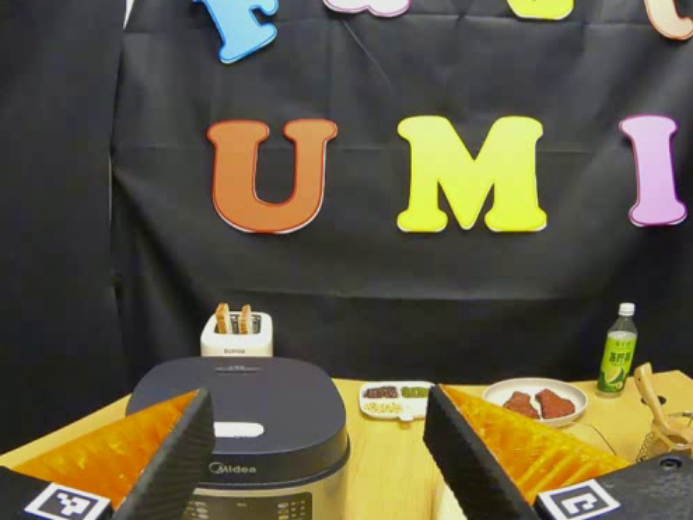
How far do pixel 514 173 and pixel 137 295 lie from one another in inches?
38.66

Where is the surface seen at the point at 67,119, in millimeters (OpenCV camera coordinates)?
(-663, -356, 855)

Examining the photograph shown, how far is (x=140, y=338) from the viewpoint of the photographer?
1.080m

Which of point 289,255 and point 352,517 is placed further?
point 289,255

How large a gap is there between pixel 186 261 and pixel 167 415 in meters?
0.961

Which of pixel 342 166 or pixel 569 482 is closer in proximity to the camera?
pixel 569 482

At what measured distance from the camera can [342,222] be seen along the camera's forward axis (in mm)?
999

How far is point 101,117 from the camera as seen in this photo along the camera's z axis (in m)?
0.941

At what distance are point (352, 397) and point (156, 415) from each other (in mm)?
735

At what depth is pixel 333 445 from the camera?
1.174 feet

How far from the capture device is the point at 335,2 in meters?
0.931

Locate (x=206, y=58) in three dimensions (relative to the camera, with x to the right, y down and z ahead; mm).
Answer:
(-361, -577, 988)

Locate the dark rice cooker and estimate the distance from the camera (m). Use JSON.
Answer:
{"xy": [258, 443], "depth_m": 0.332}

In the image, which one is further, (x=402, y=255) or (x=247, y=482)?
(x=402, y=255)

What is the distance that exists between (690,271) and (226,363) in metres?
1.059

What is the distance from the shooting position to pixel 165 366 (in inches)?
19.00

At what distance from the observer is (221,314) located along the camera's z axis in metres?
0.763

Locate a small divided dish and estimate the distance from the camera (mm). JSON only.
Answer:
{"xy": [395, 398], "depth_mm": 787}

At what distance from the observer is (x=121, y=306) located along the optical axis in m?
1.058
